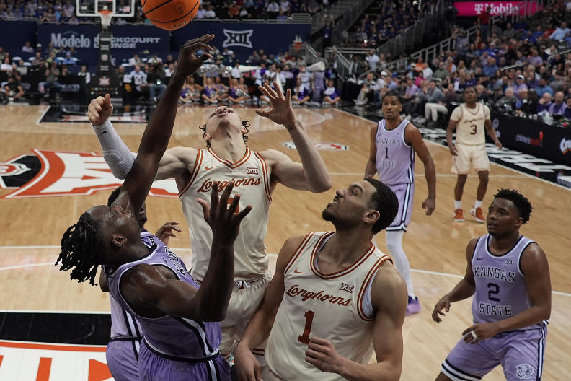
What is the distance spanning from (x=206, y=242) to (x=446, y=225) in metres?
6.58

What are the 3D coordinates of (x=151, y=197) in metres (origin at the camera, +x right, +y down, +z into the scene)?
(-2.02, 0.10, 10.89)

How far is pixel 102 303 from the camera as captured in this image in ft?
22.4

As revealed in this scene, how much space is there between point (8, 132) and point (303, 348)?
598 inches

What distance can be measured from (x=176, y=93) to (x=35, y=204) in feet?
25.6

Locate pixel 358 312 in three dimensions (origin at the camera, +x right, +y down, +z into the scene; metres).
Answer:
(0.31, 0.52, 3.10)

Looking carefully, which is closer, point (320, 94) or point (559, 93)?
point (559, 93)

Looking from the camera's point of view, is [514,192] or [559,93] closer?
[514,192]

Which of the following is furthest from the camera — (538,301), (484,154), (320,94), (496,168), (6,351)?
(320,94)

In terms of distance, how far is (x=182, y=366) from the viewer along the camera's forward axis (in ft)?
10.4

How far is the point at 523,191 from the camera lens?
12.3 meters

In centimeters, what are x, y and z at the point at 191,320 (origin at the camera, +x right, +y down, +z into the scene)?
(-39, 54, 302)

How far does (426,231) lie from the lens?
9811 mm

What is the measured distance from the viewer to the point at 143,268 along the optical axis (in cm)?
282

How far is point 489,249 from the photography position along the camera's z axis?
178 inches

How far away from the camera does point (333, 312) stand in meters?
3.14

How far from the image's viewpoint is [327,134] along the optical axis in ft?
59.7

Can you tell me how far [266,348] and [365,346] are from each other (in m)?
0.50

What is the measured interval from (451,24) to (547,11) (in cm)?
433

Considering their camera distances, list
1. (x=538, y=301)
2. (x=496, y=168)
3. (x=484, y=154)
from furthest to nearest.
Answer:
(x=496, y=168) → (x=484, y=154) → (x=538, y=301)

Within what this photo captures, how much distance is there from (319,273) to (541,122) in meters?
13.7

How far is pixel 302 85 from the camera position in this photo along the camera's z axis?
25993mm

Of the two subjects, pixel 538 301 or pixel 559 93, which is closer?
pixel 538 301
